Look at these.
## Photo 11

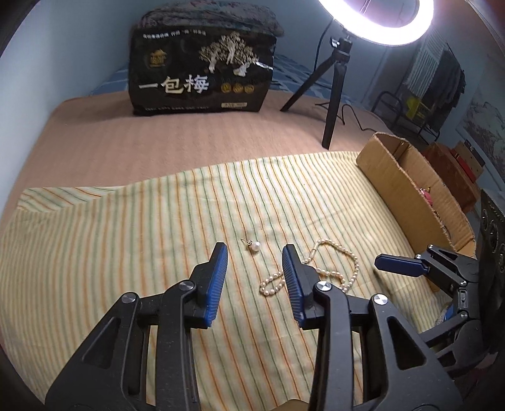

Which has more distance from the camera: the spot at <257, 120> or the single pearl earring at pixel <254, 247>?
spot at <257, 120>
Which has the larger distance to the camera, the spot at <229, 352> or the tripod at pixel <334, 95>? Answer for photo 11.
tripod at pixel <334, 95>
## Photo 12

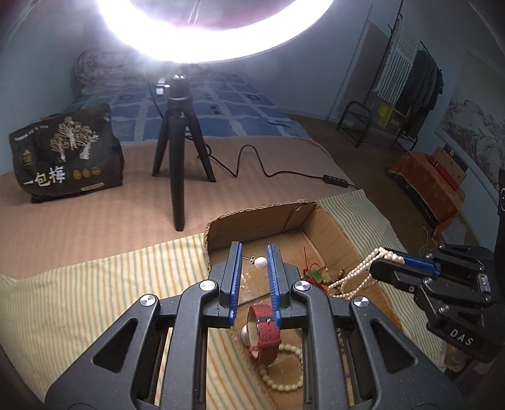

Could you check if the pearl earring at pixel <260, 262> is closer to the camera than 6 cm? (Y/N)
N
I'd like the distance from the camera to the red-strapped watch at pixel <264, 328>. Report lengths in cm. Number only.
14.0
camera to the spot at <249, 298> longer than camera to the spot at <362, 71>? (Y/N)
N
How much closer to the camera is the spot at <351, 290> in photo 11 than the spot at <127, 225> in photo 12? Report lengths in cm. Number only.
8.7
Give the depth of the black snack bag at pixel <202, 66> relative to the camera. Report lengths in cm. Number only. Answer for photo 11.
24.3
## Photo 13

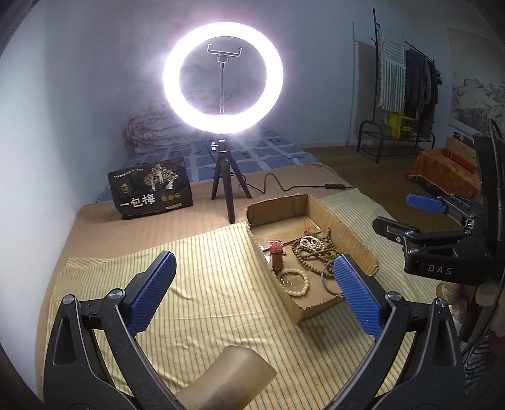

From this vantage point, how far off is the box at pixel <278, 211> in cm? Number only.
45.8
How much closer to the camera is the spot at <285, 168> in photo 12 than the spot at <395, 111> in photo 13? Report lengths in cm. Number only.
108.7
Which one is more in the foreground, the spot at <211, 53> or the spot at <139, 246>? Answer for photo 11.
spot at <139, 246>
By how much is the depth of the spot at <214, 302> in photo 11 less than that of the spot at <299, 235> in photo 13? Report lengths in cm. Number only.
34.5
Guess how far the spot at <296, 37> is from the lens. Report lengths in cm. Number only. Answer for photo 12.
14.5
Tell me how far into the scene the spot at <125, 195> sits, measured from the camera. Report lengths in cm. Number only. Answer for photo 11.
16.1
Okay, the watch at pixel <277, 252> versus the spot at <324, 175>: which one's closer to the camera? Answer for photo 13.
watch at pixel <277, 252>
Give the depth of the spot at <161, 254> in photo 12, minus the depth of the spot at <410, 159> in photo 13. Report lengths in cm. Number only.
-155.6
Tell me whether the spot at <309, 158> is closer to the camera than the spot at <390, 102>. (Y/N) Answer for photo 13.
Y
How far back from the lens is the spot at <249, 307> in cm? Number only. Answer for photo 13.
28.7
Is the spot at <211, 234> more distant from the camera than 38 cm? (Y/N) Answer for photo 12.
N
